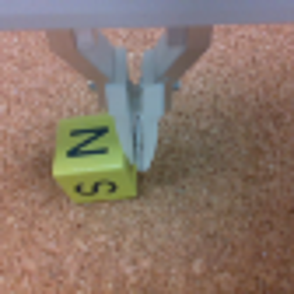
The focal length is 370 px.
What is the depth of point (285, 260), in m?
0.175
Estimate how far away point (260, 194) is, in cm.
19.4
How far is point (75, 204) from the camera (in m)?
0.200
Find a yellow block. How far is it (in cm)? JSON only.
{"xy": [92, 166], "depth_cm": 17.1}
